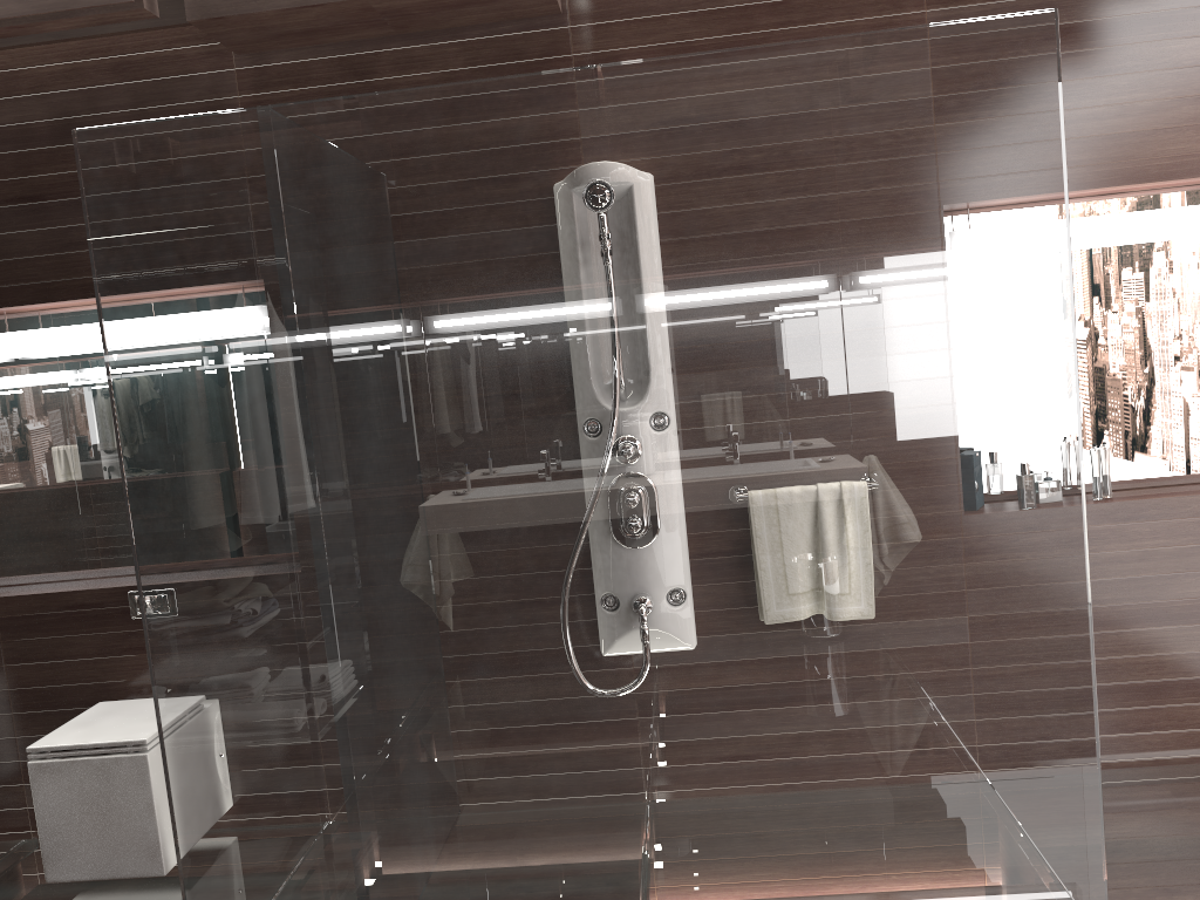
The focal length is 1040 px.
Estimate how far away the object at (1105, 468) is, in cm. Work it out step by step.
Endpoints: (1103, 437), (1106, 498)
Physical size ~ 18.8 cm
Apparent size = sqrt((1106 - 1103)**2 + (498 - 437)**2) = 61 px
Depth = focal length * physical size / apparent size = 1040 * 18.8 / 61 = 320.5 cm
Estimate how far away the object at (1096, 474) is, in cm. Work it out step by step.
Endpoints: (1094, 447), (1099, 501)
Physical size ~ 16.5 cm
Apparent size = sqrt((1099 - 1094)**2 + (501 - 447)**2) = 54 px
Depth = focal length * physical size / apparent size = 1040 * 16.5 / 54 = 317.8 cm
